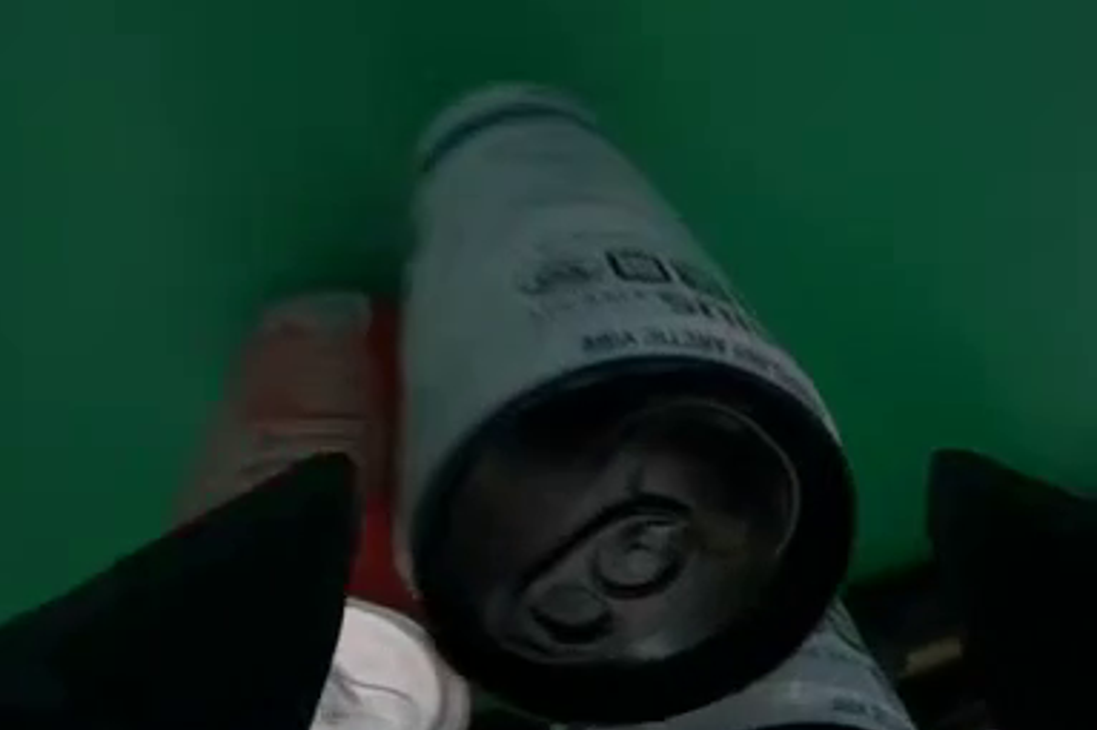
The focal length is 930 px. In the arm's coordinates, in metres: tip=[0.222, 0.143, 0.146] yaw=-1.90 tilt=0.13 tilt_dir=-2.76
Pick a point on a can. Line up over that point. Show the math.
Can: pixel (625, 531)
Spot straight below the gripper: (628, 483)
Error right in the picture ≈ -0.001 m
Error up in the picture ≈ -0.004 m
Picture right, in the arm's axes = (cos(yaw), sin(yaw)) = (cos(-1.90), sin(-1.90)) = (-0.323, -0.946)
Picture up, in the arm's axes = (-sin(yaw), cos(yaw)) = (0.946, -0.323)
Move = error right × picture right + error up × picture up = -0.001 × (-0.323, -0.946) + (-0.004) × (0.946, -0.323) = (-0.003, 0.002) m
Goal = tip + move = (0.222, 0.143) + (-0.003, 0.002) = (0.219, 0.145) m
Distance to move = √((-0.003)² + 0.002²) = 0.004 m
Lined up before the move (within 0.02 m)? 0.004 < 0.02, so yes
